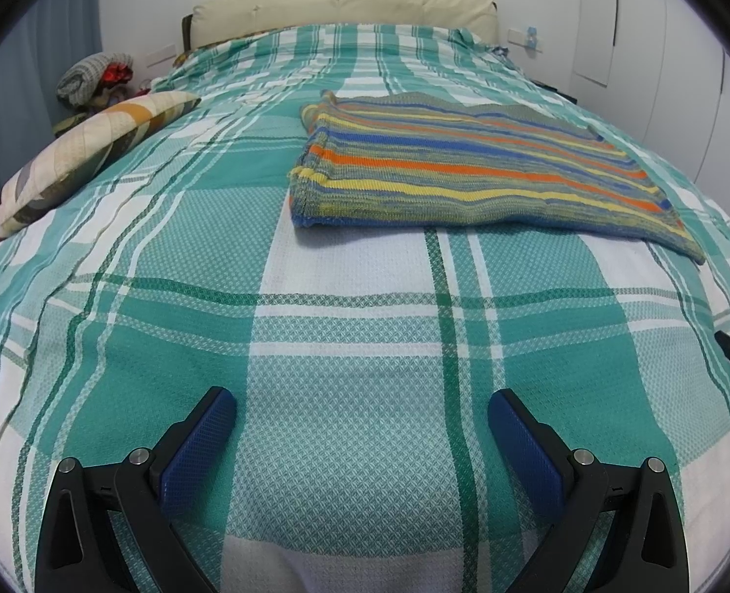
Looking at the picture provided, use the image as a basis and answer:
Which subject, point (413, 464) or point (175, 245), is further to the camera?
point (175, 245)

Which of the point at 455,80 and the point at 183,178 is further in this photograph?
the point at 455,80

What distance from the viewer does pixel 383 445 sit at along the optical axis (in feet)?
0.256

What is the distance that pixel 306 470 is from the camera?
7.4 cm

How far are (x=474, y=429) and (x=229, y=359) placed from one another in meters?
0.084

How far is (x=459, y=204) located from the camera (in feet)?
0.477

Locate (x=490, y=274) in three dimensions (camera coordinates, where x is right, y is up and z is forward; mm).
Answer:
(55, 10, 124)

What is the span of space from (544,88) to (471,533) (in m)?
1.818

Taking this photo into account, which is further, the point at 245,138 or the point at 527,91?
the point at 527,91

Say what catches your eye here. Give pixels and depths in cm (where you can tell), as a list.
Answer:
- striped knit garment (467, 168): 17.1 cm
- patterned pillow (80, 153)
- green-and-white plaid bedspread (355, 335): 10.1 cm
- cream headboard (340, 6)

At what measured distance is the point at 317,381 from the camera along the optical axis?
0.292 ft

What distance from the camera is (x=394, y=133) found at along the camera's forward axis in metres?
0.195

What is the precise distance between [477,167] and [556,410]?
0.499 feet

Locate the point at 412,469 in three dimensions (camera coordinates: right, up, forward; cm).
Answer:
(1.4, -4.9, 7.5)

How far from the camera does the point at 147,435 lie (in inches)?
2.74

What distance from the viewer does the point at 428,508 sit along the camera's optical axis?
0.068m

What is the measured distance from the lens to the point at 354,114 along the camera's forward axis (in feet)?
0.828

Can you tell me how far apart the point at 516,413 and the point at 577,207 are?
0.152 m
